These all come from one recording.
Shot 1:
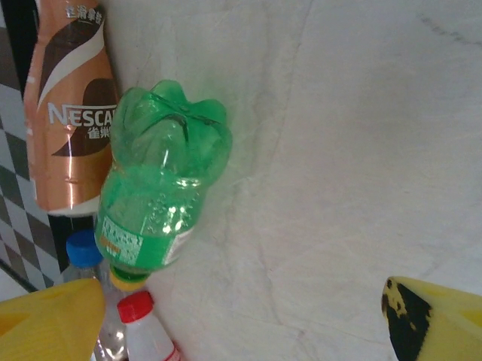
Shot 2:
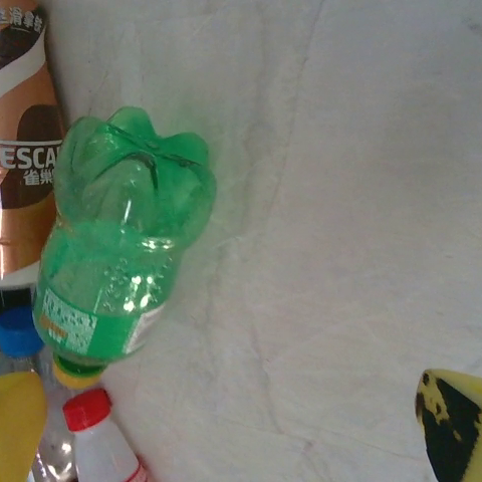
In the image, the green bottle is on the left.
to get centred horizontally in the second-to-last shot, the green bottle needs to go right.
